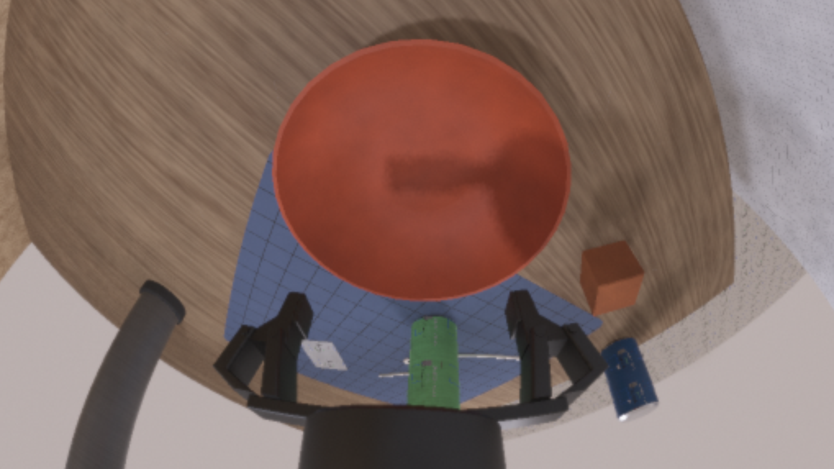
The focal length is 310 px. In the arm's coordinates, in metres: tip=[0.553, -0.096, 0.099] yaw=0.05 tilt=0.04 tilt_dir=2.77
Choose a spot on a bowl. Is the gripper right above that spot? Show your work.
Bowl: pixel (421, 169)
Going straight down, the gripper lands at: (418, 178)
Error right in the picture ≈ 0.003 m
Error up in the picture ≈ 0.008 m
Picture right, in the arm's axes = (cos(yaw), sin(yaw)) = (cos(0.05), sin(0.05)) = (0.999, 0.050)
Picture up, in the arm's axes = (-sin(yaw), cos(yaw)) = (-0.050, 0.999)
Move = error right · picture right + error up · picture up = 0.003 · (0.999, 0.050) + 0.008 · (-0.050, 0.999) = (0.003, 0.008) m
New position = tip + move = (0.553, -0.096) + (0.003, 0.008) = (0.556, -0.088) m
Length of the move = √(0.003² + 0.008²) = 0.009 m
Lined up (within 0.02 m)? 0.009 < 0.02, so yes
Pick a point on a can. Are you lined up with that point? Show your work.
Can: pixel (433, 363)
Going straight down, the gripper lands at: (418, 178)
Error right in the picture ≈ 0.011 m
Error up in the picture ≈ -0.171 m
Picture right, in the arm's axes = (cos(yaw), sin(yaw)) = (cos(0.05), sin(0.05)) = (0.999, 0.050)
Picture up, in the arm's axes = (-sin(yaw), cos(yaw)) = (-0.050, 0.999)
Move = error right · picture right + error up · picture up = 0.011 · (0.999, 0.050) + (-0.171) · (-0.050, 0.999) = (0.020, -0.170) m
New position = tip + move = (0.553, -0.096) + (0.020, -0.170) = (0.573, -0.266) m
Length of the move = √(0.020² + (-0.170)²) = 0.171 m
Lined up (within 0.02 m)? 0.171 ≥ 0.02, so no
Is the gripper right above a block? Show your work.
Block: pixel (610, 277)
Going straight down, the gripper lands at: (418, 178)
Error right in the picture ≈ 0.170 m
Error up in the picture ≈ -0.076 m
Picture right, in the arm's axes = (cos(yaw), sin(yaw)) = (cos(0.05), sin(0.05)) = (0.999, 0.050)
Picture up, in the arm's axes = (-sin(yaw), cos(yaw)) = (-0.050, 0.999)
Move = error right · picture right + error up · picture up = 0.170 · (0.999, 0.050) + (-0.076) · (-0.050, 0.999) = (0.174, -0.067) m
New position = tip + move = (0.553, -0.096) + (0.174, -0.067) = (0.727, -0.163) m
Length of the move = √(0.174² + (-0.067)²) = 0.186 m
Lined up (within 0.02 m)? 0.186 ≥ 0.02, so no
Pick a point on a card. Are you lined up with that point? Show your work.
Card: pixel (323, 355)
Going straight down, the gripper lands at: (418, 178)
Error right in the picture ≈ -0.152 m
Error up in the picture ≈ -0.290 m
Picture right, in the arm's axes = (cos(yaw), sin(yaw)) = (cos(0.05), sin(0.05)) = (0.999, 0.050)
Picture up, in the arm's axes = (-sin(yaw), cos(yaw)) = (-0.050, 0.999)
Move = error right · picture right + error up · picture up = -0.152 · (0.999, 0.050) + (-0.290) · (-0.050, 0.999) = (-0.137, -0.297) m
New position = tip + move = (0.553, -0.096) + (-0.137, -0.297) = (0.416, -0.393) m
Length of the move = √((-0.137)² + (-0.297)²) = 0.327 m
Lined up (within 0.02 m)? 0.327 ≥ 0.02, so no
